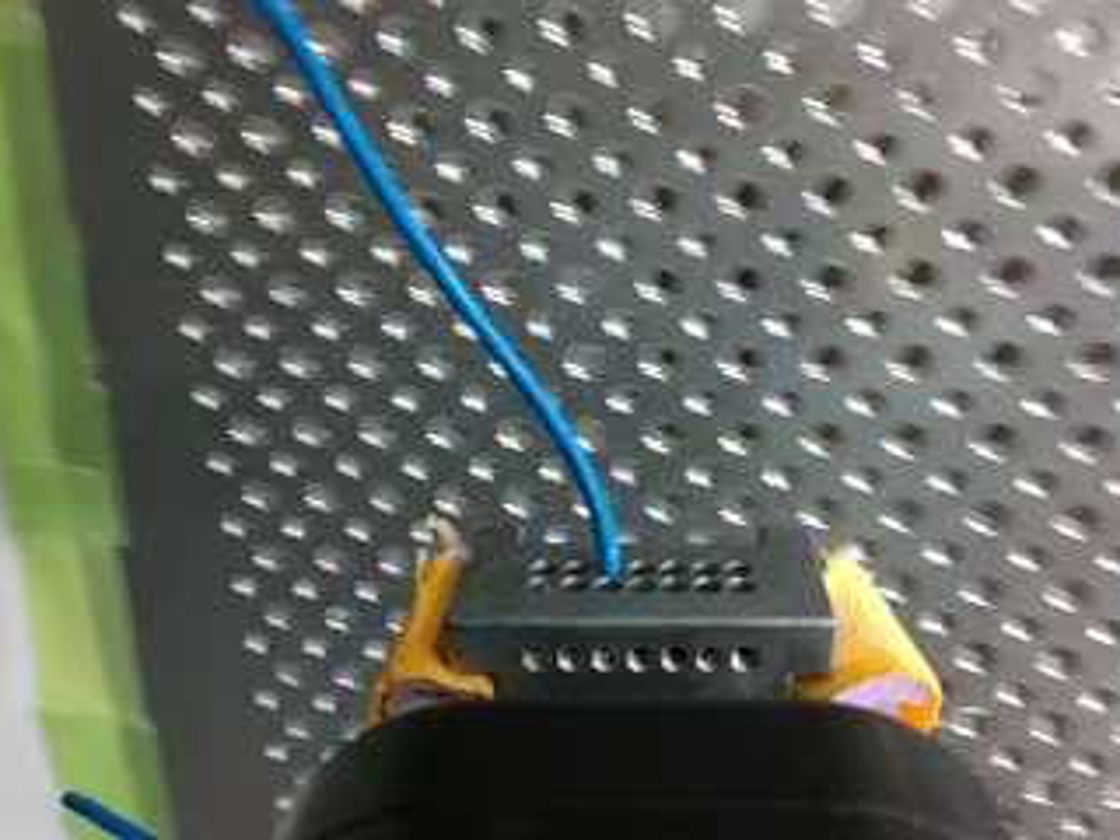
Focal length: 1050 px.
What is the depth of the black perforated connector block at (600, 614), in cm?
11.0
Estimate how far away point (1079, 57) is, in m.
0.220
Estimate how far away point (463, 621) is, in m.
0.109
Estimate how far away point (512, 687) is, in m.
0.113
